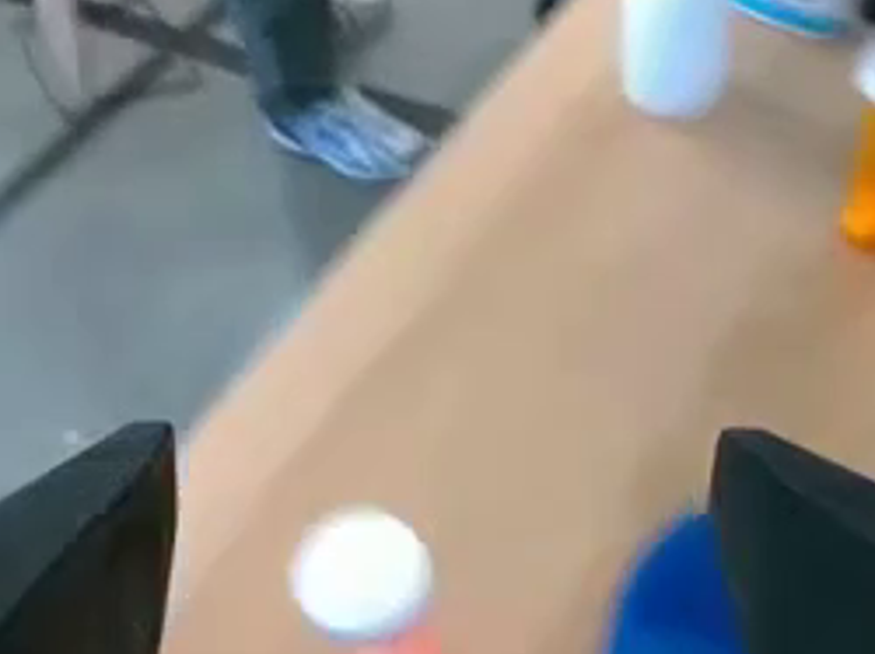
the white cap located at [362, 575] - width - 27 mm
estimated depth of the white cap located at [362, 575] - 222 mm
